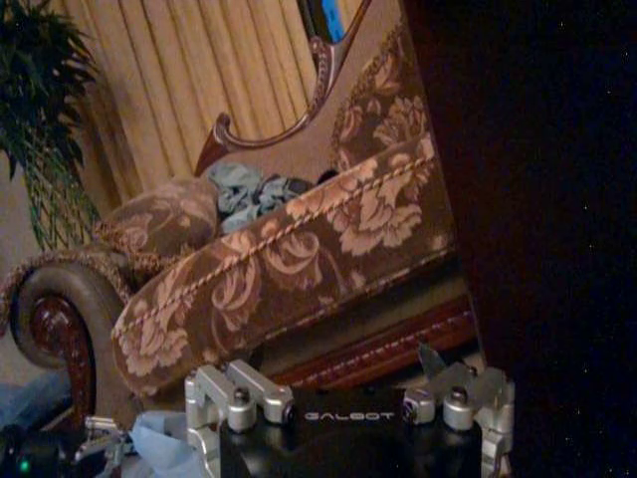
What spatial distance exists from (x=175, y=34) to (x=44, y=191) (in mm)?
1145

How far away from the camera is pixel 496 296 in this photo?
0.414 metres

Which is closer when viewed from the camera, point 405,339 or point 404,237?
point 404,237

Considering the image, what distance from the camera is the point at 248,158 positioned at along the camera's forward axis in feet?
5.544

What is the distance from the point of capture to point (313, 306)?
748 mm

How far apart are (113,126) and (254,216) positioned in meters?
1.764

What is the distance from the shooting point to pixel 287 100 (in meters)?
2.277

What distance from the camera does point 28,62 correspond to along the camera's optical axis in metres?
1.733

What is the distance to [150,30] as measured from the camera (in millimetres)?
2280

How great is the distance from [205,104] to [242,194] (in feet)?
3.827

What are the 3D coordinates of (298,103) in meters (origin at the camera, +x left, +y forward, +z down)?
(0.162, 2.269, -0.752)

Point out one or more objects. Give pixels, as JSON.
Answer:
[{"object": "garbage bag", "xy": [160, 442]}]

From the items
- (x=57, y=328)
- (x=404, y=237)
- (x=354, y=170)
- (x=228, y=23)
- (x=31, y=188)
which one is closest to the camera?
(x=404, y=237)

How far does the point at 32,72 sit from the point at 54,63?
193 mm

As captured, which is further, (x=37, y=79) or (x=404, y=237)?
(x=37, y=79)

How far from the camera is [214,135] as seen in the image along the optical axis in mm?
1757

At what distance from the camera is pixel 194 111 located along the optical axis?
2.370 m

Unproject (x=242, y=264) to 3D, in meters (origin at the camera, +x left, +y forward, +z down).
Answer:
(0.189, 0.776, 0.033)
